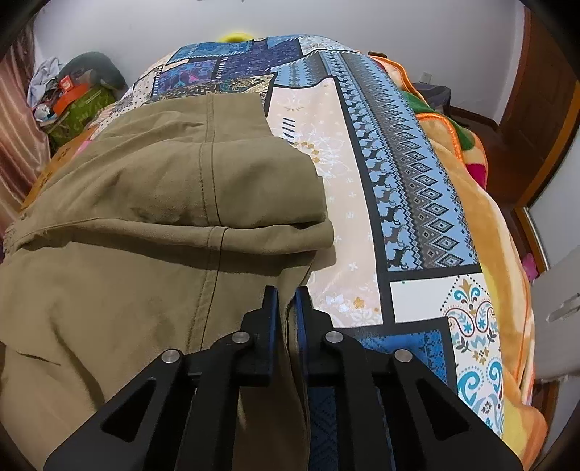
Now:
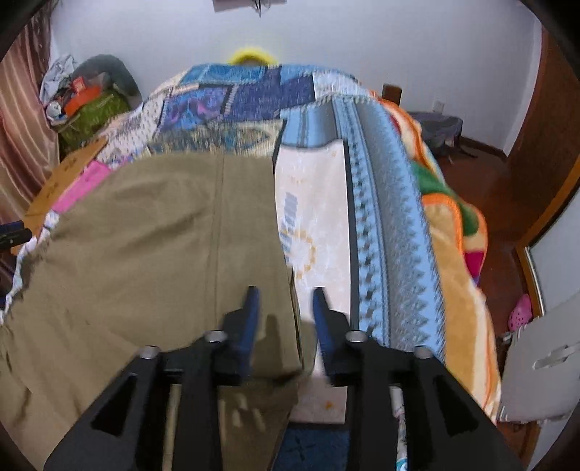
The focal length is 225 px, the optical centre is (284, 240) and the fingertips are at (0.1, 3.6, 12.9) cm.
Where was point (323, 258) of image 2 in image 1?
[327, 159]
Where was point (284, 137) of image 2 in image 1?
[276, 81]
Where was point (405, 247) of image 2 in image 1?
[408, 146]
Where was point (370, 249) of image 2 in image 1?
[373, 145]
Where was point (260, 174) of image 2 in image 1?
[250, 103]
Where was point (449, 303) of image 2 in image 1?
[463, 196]
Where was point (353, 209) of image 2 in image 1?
[351, 121]
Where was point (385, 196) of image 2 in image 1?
[380, 111]
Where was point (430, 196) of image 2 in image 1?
[423, 115]
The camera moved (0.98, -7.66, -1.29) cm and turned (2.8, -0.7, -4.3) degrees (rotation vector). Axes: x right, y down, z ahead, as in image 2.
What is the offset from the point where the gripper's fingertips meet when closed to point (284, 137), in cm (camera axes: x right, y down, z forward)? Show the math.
In image 1: (276, 81)
Lens distortion: too large to triangulate
Depth by eye ≈ 29.8 cm
Right of the camera ≈ 0.0 cm
Down from the camera ≈ -14.7 cm
Offset = (right, down, depth) − fingertips = (0.0, -14.7, 29.8) − (0.1, 3.6, 12.9) = (-0.1, -18.3, 16.9) cm
If I closed now, would that point be between the fingertips? no
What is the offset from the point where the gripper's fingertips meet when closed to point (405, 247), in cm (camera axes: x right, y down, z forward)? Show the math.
In image 1: (408, 146)
Lens distortion: too large to triangulate
Depth by eye ≈ 19.3 cm
Right of the camera ≈ 11.7 cm
Down from the camera ≈ 0.7 cm
Offset = (right, down, depth) − fingertips = (11.7, 0.7, 19.3) − (0.1, 3.6, 12.9) = (11.6, -2.9, 6.4) cm
If I closed now, would that point be between the fingertips? no
